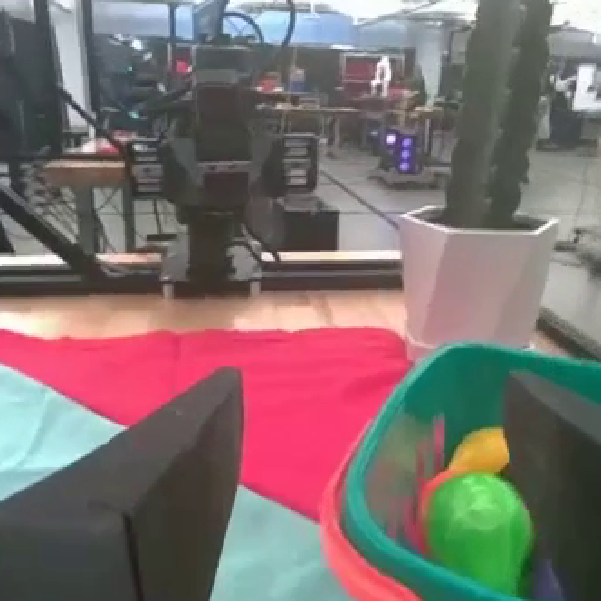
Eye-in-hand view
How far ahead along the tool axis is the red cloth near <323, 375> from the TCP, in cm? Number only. 38.3
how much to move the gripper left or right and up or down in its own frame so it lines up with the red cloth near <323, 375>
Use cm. left 0.9, down 18.5
